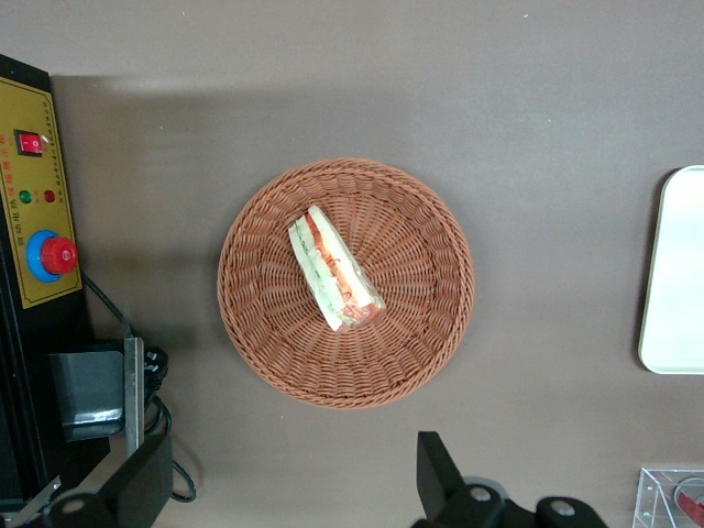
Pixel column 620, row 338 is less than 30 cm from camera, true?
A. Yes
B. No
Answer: B
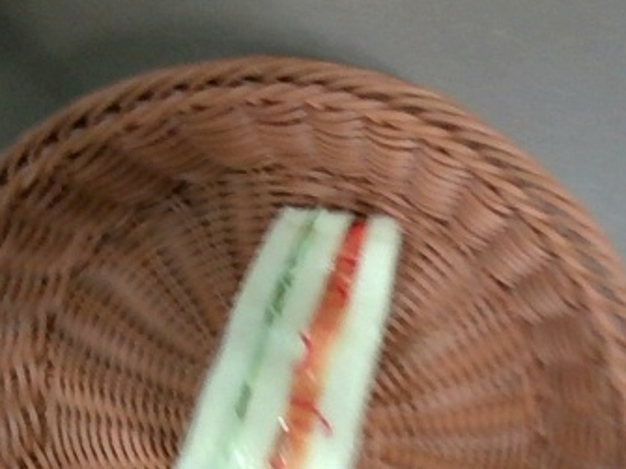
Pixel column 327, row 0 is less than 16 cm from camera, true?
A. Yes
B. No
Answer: B
